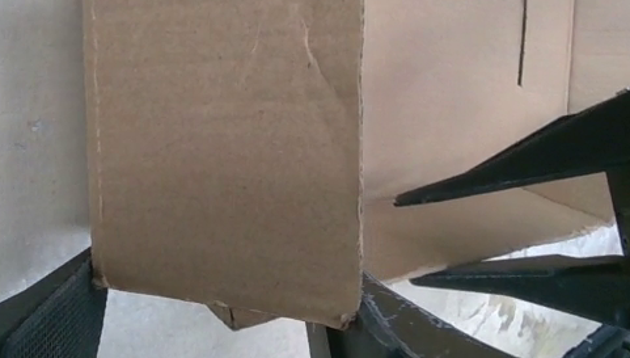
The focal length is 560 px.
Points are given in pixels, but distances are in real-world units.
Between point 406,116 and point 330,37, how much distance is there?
177 millimetres

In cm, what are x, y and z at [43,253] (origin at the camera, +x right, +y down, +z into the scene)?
(-8.3, 2.3, 16.5)

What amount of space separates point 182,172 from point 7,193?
0.078 m

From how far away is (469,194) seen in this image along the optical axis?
8.09 inches

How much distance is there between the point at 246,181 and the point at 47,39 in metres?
0.093

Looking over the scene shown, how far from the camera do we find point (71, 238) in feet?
0.559

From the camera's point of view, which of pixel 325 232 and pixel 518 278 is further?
pixel 518 278

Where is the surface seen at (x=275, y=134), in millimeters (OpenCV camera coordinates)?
(-8, -8, 106)

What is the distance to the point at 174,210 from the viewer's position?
0.112 m

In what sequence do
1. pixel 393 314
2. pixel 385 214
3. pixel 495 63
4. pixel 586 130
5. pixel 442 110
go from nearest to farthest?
pixel 393 314 → pixel 586 130 → pixel 385 214 → pixel 442 110 → pixel 495 63

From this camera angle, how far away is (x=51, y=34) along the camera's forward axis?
0.520 ft

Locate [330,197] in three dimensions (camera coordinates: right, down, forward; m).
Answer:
(0.002, 0.003, 0.106)

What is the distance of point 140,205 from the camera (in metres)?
0.113

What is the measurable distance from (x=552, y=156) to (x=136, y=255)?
0.132 metres

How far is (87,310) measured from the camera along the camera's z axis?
120 millimetres

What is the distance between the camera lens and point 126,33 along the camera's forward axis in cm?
10.8

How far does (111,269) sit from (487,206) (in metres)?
0.212

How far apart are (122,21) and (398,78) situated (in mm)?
177

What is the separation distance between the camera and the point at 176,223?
112 millimetres

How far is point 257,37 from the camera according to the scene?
10.4 centimetres

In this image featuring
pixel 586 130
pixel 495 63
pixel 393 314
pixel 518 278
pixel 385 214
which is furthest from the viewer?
pixel 495 63

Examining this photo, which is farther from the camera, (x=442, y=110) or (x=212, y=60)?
(x=442, y=110)

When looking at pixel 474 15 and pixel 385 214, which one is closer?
pixel 385 214
